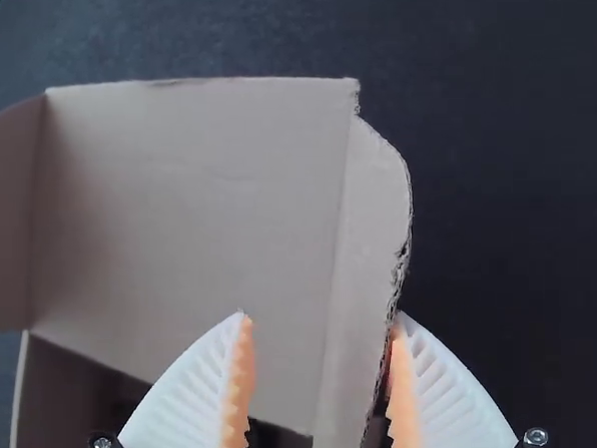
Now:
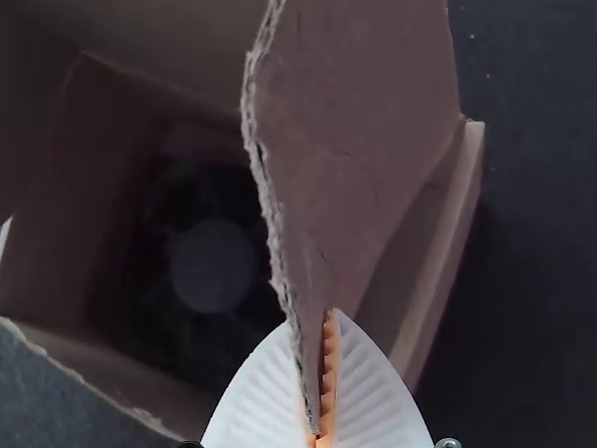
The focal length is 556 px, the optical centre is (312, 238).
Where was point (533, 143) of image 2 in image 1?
hidden
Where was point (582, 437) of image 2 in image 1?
out of view
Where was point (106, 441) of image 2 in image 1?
out of view
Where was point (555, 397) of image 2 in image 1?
out of view
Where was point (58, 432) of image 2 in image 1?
out of view
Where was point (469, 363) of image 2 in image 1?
out of view
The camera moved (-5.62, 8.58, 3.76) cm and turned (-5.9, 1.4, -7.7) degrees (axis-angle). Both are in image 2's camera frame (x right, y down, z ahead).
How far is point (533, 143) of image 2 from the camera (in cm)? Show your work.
Same point in image 1: hidden, so can't triangulate
Depth ≈ 23.9 cm
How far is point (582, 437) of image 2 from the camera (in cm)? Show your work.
Same point in image 1: out of view, so can't triangulate
Depth ≈ 20.5 cm
